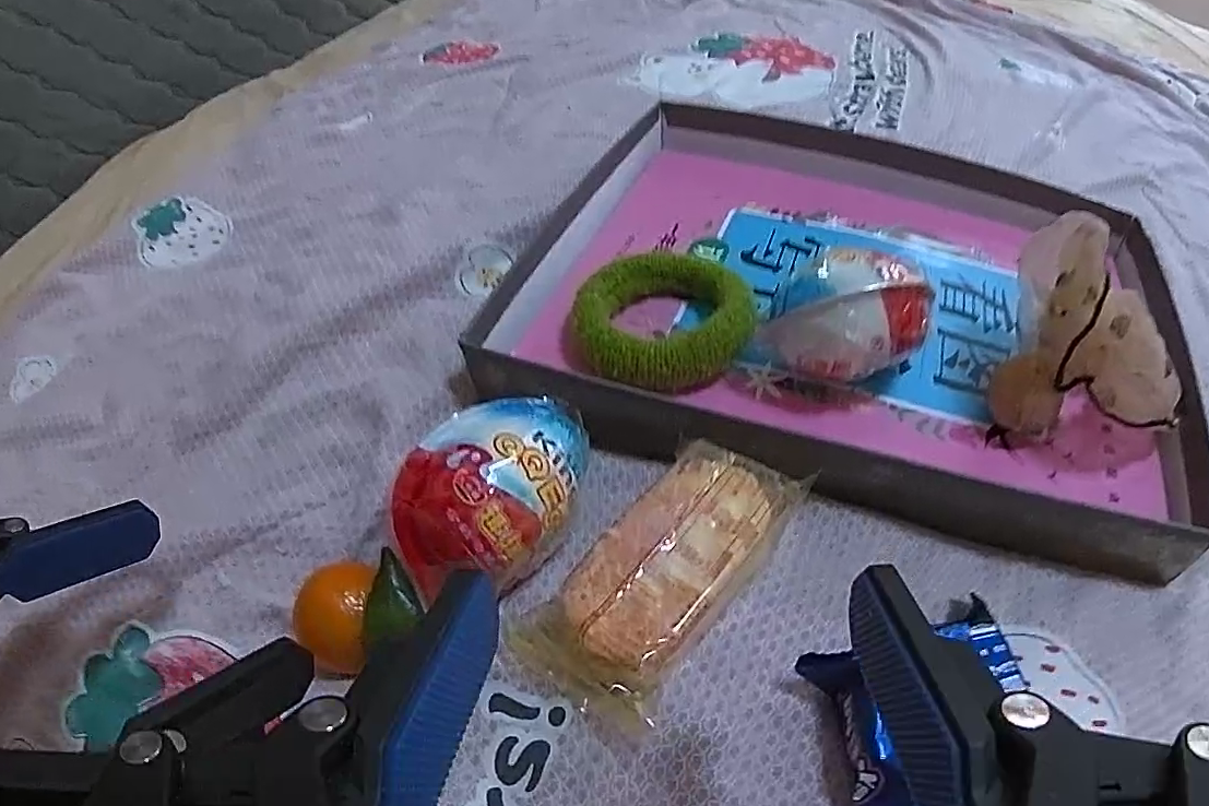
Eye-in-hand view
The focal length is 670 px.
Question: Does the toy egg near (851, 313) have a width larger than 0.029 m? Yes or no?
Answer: yes

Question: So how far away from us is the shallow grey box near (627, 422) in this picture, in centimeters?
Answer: Around 23.9 cm.

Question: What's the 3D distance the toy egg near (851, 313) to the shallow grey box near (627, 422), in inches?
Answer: About 3.5 in.

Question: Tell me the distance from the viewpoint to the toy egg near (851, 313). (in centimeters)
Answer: It's 23.3 cm away.

